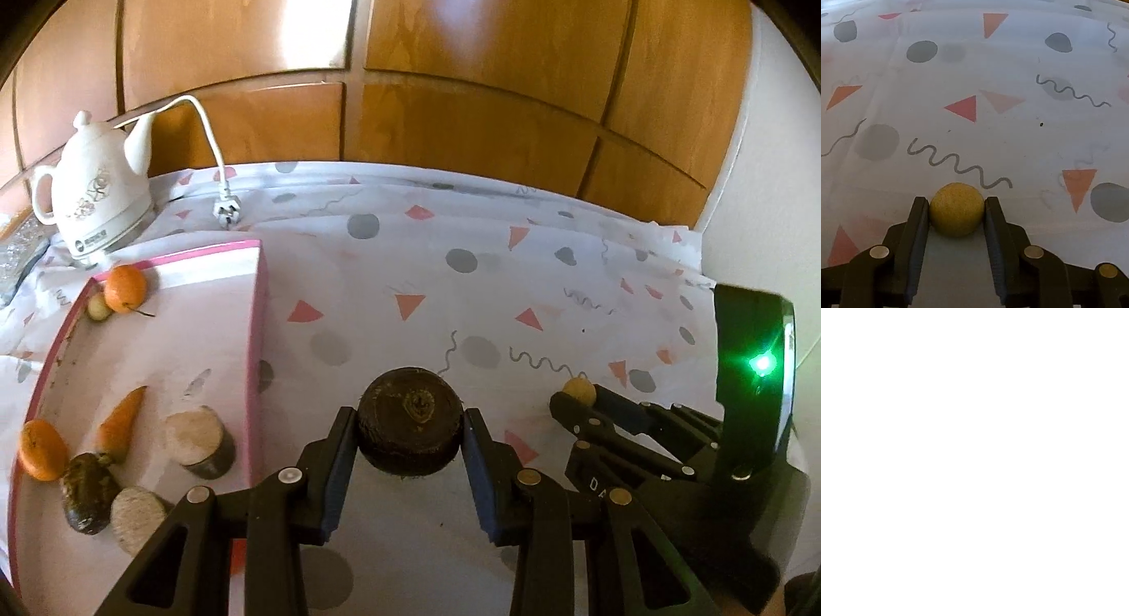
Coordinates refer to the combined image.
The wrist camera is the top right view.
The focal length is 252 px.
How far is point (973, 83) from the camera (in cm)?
19.7
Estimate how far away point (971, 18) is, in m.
0.230
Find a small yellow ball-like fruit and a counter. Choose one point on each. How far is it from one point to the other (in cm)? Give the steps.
Small yellow ball-like fruit: at (957, 214), depth ~ 10.9 cm
Counter: at (1002, 81), depth ~ 19.8 cm
Difference across the image ~ 8.8 cm
Depth difference = 19.8 - 10.9 = 8.9 cm
Distance = sqrt(difference across the image**2 + depth difference**2) = sqrt(8.8**2 + 8.9**2) = 12.5 cm
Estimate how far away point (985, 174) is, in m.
0.142
